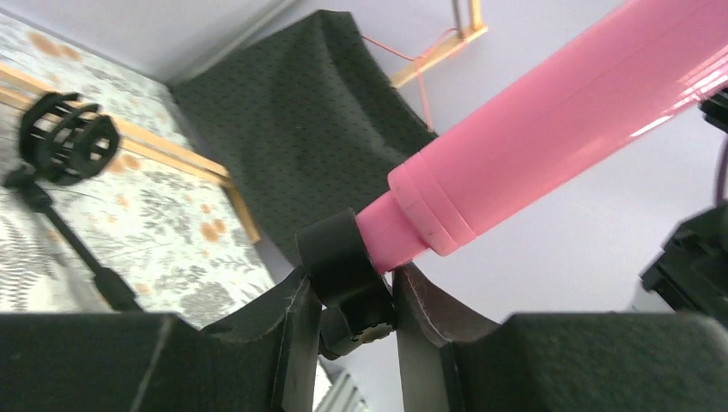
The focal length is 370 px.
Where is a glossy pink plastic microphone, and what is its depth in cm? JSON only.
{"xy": [643, 66], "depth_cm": 9.1}
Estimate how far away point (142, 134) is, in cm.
55.2
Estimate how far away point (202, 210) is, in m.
0.65
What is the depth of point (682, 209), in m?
0.63
